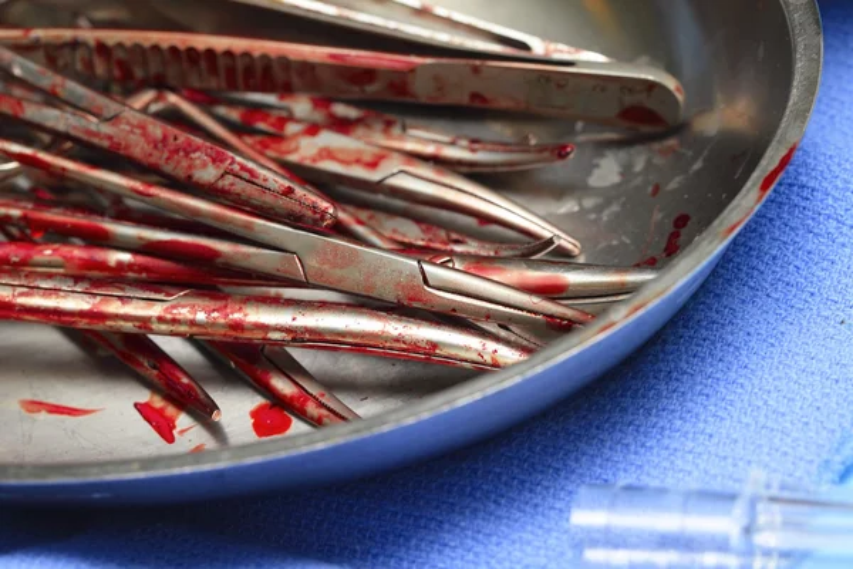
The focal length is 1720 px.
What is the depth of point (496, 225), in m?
0.269
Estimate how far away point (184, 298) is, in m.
0.251
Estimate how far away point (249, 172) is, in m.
0.256
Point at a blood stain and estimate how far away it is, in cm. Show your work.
Position in the image: (53, 408)
Edges: (19, 404), (103, 410)
Apparent span = √((103 - 19)² + (410 - 404)²) = 84 px
True span ≈ 1.3 cm
Depth = focal length × true span / apparent span = 1720 × 1.3 / 84 = 26.6 cm
